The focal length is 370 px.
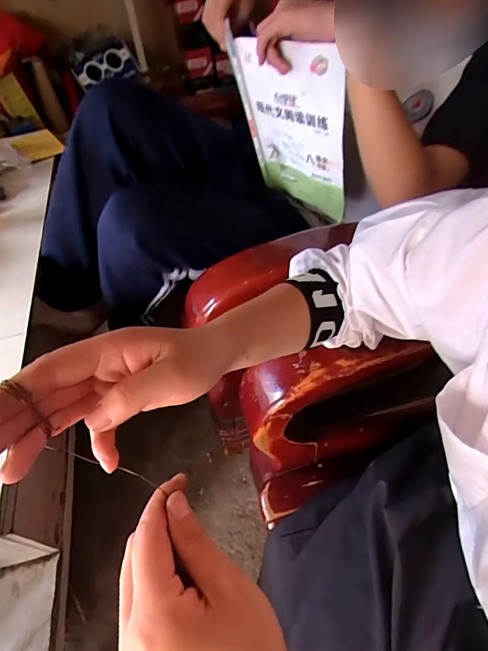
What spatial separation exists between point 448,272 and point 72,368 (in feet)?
0.833

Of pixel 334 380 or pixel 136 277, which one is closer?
pixel 334 380

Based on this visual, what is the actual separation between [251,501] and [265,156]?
0.760 m

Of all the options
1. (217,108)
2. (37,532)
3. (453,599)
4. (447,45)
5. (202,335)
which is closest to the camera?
(202,335)

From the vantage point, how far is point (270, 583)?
52.2 centimetres

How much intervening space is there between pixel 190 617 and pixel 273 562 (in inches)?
16.27

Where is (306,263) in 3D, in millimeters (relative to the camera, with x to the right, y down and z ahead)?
(69, -69, 414)

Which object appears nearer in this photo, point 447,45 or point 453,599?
point 453,599

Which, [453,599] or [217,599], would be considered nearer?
[217,599]

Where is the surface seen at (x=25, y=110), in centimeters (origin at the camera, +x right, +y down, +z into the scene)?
(-105.3, -103.7, 179.7)

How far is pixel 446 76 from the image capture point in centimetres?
61.6

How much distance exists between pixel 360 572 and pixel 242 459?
0.530m

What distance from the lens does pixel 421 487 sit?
16.60 inches

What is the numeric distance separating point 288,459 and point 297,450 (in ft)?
0.070

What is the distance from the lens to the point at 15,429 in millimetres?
199

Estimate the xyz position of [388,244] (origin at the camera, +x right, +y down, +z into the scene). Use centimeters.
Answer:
(12.4, -6.9, 31.8)

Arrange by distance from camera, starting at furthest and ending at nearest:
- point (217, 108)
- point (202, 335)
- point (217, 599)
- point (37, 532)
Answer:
1. point (217, 108)
2. point (37, 532)
3. point (202, 335)
4. point (217, 599)

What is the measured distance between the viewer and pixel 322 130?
585mm

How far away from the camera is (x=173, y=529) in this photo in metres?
0.212

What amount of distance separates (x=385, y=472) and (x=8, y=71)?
7.213ft

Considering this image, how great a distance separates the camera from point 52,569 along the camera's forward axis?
727mm

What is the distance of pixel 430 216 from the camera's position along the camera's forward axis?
0.294 meters

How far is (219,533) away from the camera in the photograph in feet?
2.720
